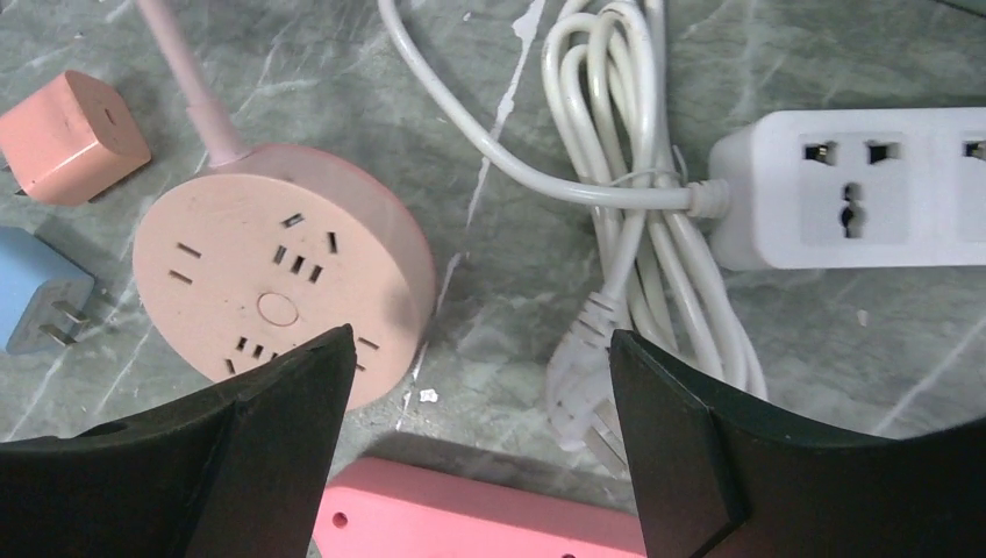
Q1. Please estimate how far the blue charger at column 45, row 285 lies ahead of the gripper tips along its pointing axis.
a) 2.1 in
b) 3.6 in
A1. a)

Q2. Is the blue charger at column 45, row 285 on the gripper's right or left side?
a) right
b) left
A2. b)

